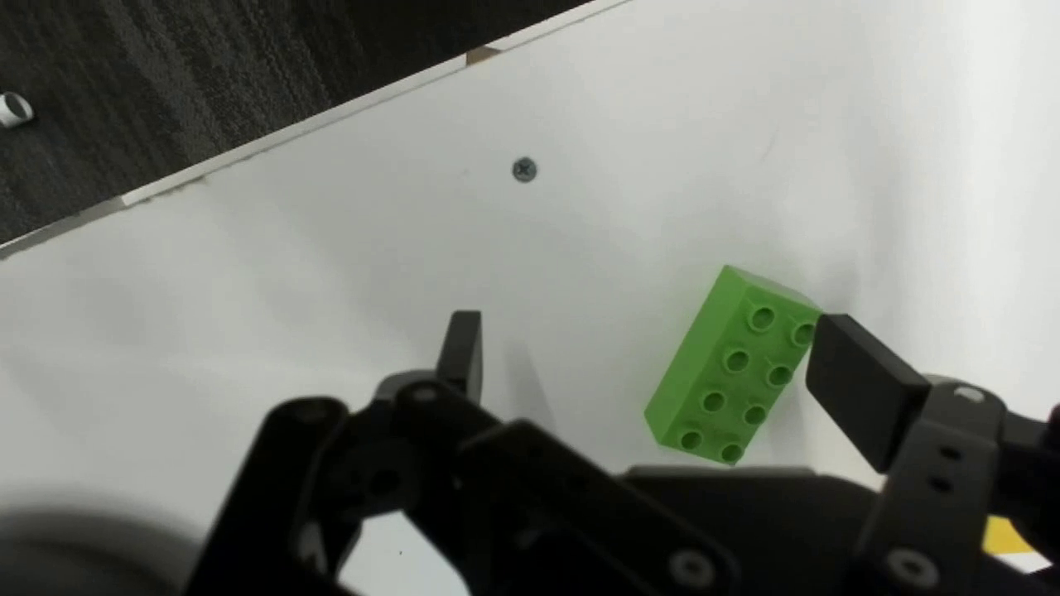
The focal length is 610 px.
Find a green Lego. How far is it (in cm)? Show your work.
Position in the image: (749, 338)
Edges: (687, 451), (778, 284)
Apparent span = √((778 − 687)² + (451 − 284)²) = 190 px
Physical span ≈ 6.5 cm
Distance = focal length × physical span ÷ apparent span = 610 × 6.5 ÷ 190 = 20.9 cm
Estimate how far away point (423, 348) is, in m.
0.210
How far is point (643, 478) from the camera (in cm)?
9.4
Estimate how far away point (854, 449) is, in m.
0.245
